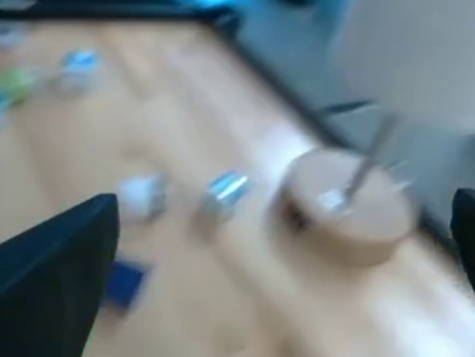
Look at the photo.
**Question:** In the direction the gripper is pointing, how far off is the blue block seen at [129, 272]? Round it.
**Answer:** Around 8 inches.

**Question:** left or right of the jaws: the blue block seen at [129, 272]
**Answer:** Left.

